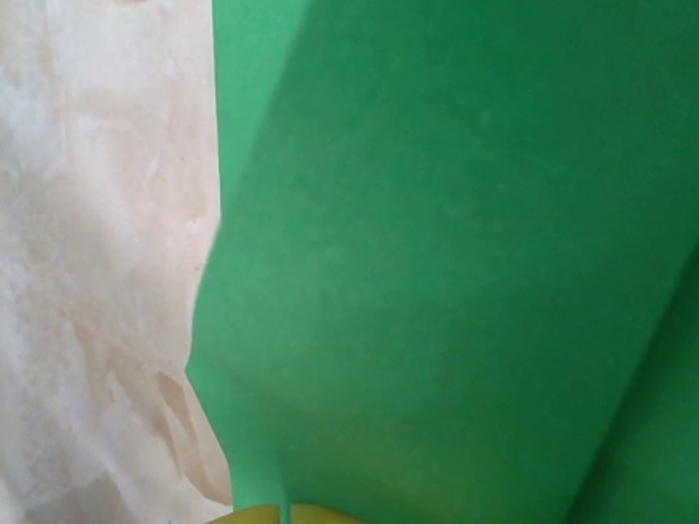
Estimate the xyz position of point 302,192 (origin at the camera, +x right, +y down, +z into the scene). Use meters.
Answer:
(-0.006, -0.009, 0.080)

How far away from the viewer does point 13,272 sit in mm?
160

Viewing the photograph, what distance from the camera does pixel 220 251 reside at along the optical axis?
0.093 meters

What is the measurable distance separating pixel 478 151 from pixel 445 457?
0.034 metres

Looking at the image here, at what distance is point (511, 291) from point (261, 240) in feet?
0.120

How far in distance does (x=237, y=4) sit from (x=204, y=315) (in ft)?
0.152

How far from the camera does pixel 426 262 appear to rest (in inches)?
2.73

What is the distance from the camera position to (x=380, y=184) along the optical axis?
0.234 ft

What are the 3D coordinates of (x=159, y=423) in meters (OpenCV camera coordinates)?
(-0.037, 0.032, 0.120)

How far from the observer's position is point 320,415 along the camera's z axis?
0.279 ft

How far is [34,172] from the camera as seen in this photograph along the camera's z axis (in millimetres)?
138

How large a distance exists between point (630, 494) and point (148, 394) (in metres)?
0.090

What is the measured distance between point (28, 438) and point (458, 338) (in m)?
0.163

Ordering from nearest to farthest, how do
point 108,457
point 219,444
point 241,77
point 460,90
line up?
point 460,90
point 241,77
point 219,444
point 108,457

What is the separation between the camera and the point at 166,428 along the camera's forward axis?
0.389 feet

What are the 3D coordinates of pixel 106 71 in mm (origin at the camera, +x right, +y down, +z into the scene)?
(-42, -33, 108)

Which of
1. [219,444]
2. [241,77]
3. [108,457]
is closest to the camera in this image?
[241,77]

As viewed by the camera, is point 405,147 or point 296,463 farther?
point 296,463

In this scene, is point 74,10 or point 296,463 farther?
point 74,10

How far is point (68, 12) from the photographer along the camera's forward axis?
11.3 centimetres

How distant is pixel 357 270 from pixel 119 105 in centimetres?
5.9

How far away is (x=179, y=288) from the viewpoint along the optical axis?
105mm

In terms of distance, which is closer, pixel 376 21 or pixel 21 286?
pixel 376 21
